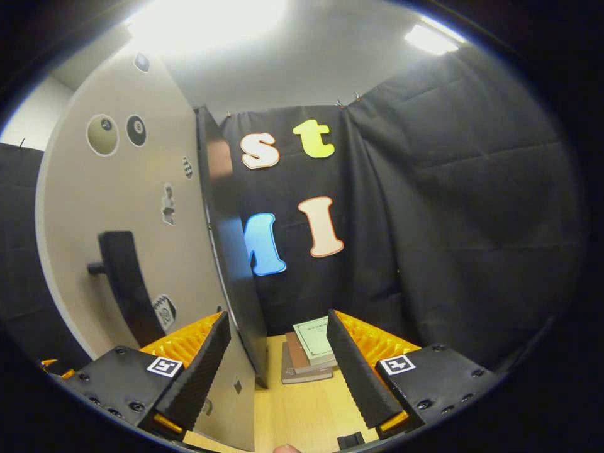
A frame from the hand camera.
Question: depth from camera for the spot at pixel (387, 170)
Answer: 817 millimetres.

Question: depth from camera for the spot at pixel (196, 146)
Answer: 357 millimetres.

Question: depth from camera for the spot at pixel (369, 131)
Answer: 853 millimetres.

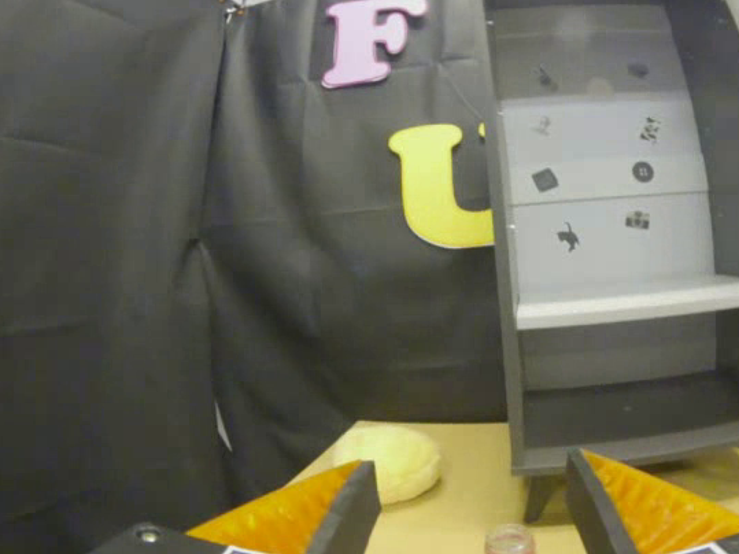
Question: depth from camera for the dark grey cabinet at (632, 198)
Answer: 689 millimetres.

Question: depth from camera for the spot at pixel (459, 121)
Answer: 996 millimetres.

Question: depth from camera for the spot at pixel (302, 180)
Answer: 1093 millimetres.

